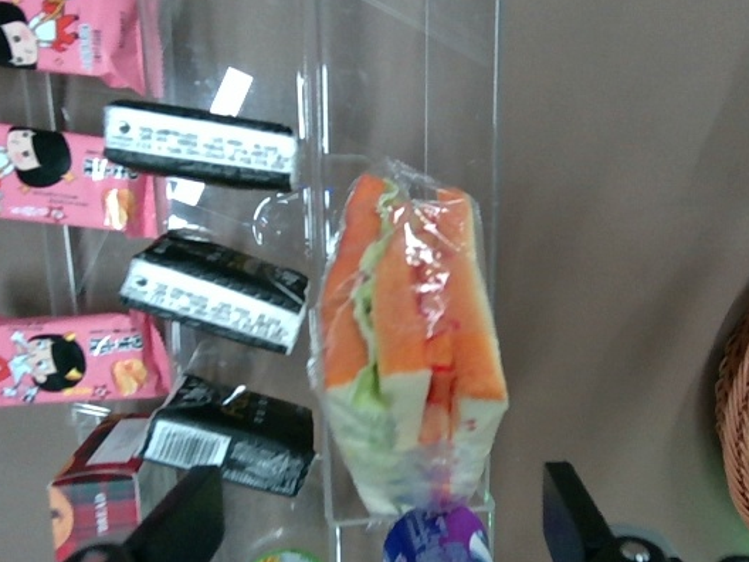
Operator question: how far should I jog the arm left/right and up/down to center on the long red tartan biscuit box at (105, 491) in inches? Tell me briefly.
5.8 inches left and 2.6 inches down.
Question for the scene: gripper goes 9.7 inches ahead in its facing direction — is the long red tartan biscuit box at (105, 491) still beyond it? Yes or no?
no
